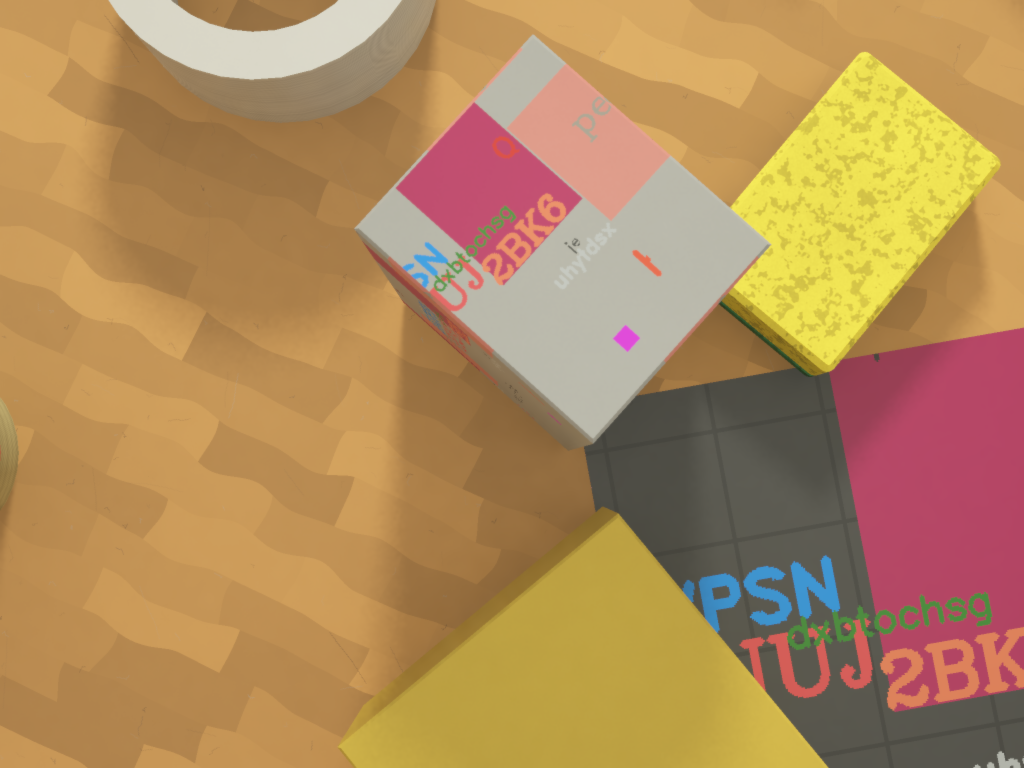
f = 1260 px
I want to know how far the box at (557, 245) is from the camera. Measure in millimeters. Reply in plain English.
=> It's roughly 290 millimetres from the lens.
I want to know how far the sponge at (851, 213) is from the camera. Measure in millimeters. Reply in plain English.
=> It's roughly 398 millimetres from the lens.
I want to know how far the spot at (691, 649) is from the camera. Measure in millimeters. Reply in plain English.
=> It's roughly 352 millimetres from the lens.
